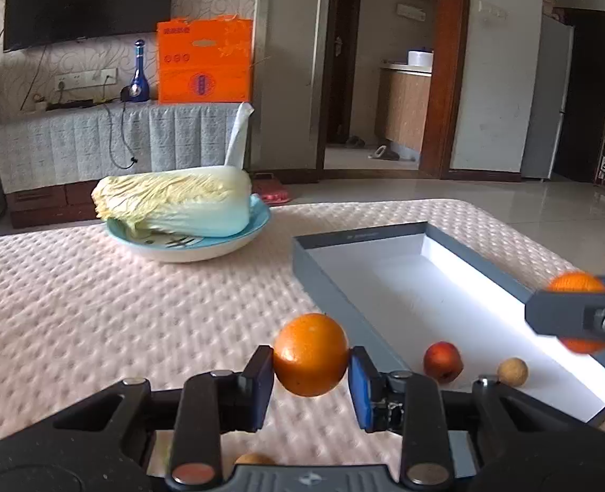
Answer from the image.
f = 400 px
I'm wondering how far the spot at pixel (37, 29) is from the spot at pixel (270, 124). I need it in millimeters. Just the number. 1417
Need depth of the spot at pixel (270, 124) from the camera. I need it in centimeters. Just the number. 213.6
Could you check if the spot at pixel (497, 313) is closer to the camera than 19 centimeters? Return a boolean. False
